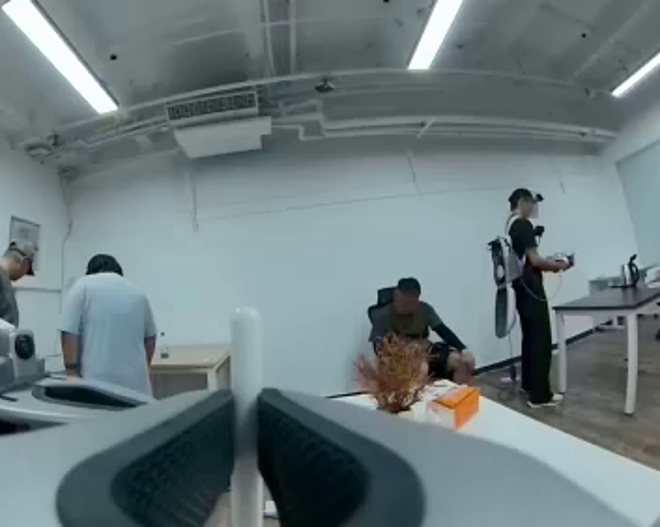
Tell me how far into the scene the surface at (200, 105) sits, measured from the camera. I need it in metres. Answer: roughly 2.12 m
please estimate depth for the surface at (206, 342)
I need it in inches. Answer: roughly 106 in
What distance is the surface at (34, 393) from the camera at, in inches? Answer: roughly 4 in
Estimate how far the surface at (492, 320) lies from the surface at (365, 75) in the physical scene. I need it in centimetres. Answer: roughly 307 cm
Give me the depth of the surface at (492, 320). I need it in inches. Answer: roughly 129 in
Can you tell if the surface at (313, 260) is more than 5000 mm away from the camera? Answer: no
